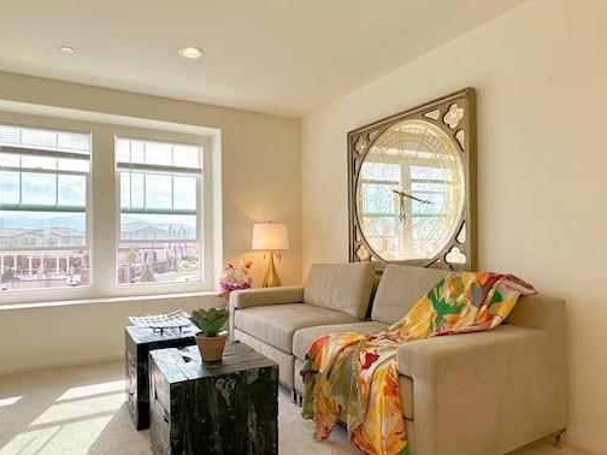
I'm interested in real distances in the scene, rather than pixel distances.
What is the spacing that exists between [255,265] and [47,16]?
9.25ft

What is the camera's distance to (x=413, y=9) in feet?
7.90

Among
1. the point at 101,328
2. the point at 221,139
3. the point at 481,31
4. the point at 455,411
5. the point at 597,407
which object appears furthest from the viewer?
the point at 221,139

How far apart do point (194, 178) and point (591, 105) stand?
3487 mm

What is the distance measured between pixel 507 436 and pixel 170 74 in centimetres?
336

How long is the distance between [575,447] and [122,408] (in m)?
2.62

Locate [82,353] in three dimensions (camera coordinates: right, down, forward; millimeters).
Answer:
(-1965, 1117, 3377)

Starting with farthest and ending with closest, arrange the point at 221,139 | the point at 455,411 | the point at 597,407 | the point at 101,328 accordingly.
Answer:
the point at 221,139
the point at 101,328
the point at 597,407
the point at 455,411

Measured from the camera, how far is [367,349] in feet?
6.76

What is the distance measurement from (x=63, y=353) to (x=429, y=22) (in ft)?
12.6

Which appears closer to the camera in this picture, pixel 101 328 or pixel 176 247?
pixel 101 328

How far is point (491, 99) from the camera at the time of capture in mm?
2583

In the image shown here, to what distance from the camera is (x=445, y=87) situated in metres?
2.88

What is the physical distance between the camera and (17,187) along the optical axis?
3.42 m

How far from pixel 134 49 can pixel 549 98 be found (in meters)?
2.73

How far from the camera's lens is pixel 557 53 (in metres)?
2.25

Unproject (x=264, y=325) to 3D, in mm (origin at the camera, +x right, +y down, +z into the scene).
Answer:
(-296, 730, 2906)

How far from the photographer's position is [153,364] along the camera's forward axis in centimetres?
192

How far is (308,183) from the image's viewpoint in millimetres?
4442

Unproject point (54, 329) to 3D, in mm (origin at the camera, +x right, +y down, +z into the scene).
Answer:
(-2152, 879, 3276)

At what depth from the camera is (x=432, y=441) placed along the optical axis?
162 cm

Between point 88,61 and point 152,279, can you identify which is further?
point 152,279
